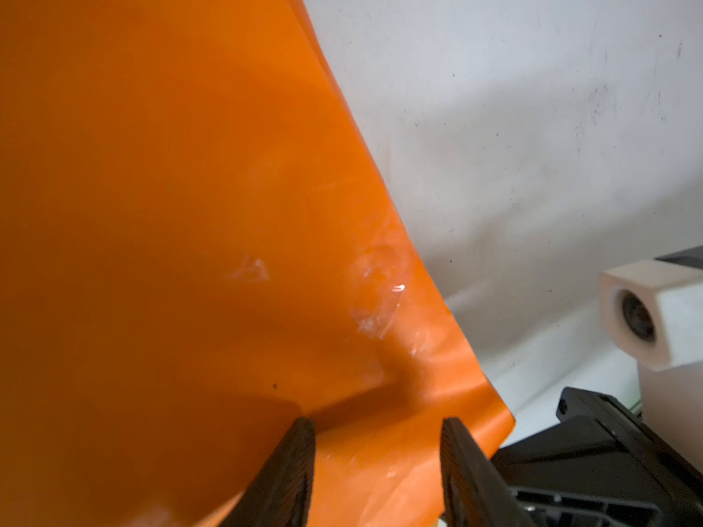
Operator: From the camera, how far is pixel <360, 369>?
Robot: Roughly 110 mm.
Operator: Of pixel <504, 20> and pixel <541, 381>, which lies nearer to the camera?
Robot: Pixel <504, 20>.
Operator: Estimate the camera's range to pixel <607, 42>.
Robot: Roughly 202 mm.
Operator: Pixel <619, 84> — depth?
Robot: Roughly 213 mm.
